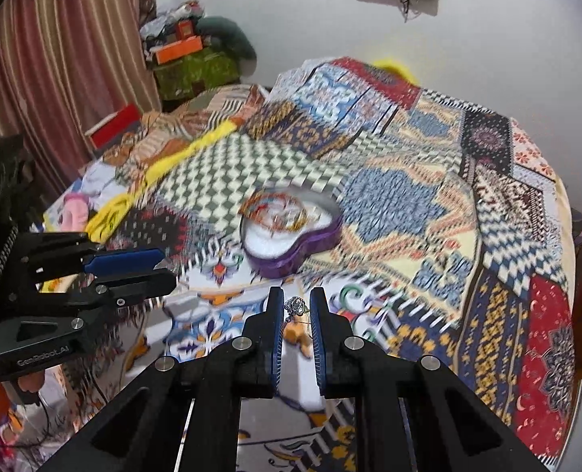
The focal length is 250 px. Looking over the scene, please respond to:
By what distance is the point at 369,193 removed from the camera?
27.3cm

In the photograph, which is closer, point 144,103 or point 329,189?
point 329,189

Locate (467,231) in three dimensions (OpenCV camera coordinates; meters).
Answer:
(0.175, -0.004, 0.202)

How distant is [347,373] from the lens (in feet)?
0.22

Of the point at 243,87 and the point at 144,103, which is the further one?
the point at 144,103

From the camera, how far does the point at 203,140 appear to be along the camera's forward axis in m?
0.51

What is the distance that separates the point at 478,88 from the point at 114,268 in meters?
1.44

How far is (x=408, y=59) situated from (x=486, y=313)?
1.29m

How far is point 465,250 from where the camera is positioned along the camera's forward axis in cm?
18.8

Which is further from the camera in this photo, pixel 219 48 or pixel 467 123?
pixel 219 48

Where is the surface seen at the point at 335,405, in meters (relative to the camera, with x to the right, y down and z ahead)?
(0.028, 0.105, 0.126)

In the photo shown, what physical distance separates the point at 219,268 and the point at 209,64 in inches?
59.89

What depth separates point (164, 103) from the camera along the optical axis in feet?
4.77

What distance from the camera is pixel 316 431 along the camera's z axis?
0.373 feet

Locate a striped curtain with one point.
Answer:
(58,49)

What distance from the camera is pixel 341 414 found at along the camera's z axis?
4.76 inches

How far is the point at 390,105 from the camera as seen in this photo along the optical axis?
1.643 feet

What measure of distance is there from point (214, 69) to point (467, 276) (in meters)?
1.67

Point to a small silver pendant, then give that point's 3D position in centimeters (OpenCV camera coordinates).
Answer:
[295, 306], at (0.3, 5.2, 17.7)
